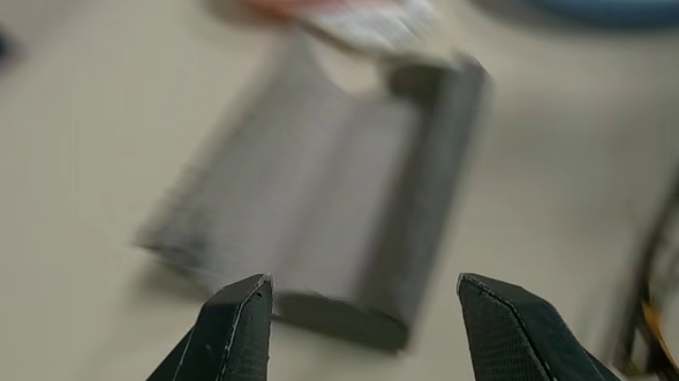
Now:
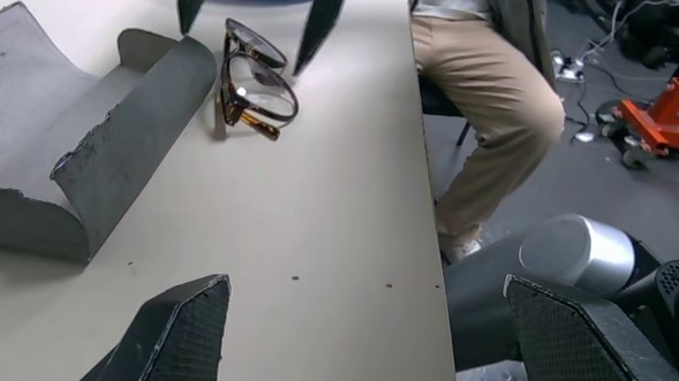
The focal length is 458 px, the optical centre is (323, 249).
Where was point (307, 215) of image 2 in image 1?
out of view
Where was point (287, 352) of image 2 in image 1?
out of view
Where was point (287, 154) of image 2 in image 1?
out of view
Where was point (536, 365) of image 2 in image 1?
on the gripper
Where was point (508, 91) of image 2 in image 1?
out of view
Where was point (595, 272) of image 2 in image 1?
out of view
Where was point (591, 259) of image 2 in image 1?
out of view
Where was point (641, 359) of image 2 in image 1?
on the gripper
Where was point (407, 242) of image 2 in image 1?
out of view
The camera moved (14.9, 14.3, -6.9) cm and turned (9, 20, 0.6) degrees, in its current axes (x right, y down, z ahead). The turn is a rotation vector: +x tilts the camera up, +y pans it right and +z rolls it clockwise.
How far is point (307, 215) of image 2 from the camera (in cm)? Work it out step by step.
Same point in image 1: out of view, so can't triangulate
Depth ≈ 20.7 cm
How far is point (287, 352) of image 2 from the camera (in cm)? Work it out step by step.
Same point in image 1: out of view, so can't triangulate
Depth ≈ 15.6 cm
